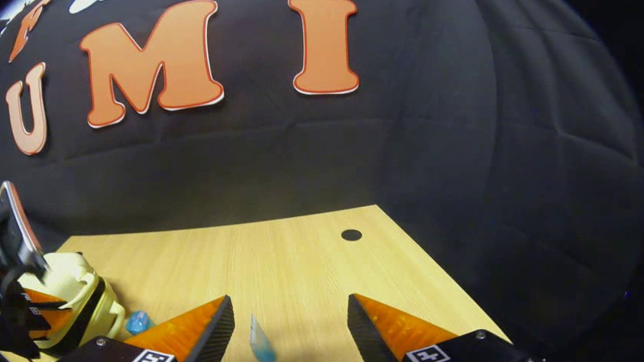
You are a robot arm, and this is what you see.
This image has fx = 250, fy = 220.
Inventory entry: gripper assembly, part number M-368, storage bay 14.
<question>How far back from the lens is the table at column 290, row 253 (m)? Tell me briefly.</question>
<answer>Its depth is about 0.525 m.</answer>
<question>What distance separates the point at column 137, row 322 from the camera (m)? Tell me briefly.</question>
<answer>I'd say 0.187 m.</answer>
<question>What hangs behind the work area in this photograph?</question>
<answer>A dark fabric backdrop with large orange letters hangs behind the work area.</answer>
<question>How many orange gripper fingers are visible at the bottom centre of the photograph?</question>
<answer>Two</answer>
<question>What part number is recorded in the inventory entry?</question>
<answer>M-368</answer>
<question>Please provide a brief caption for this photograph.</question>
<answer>Gripper above a wooden table</answer>
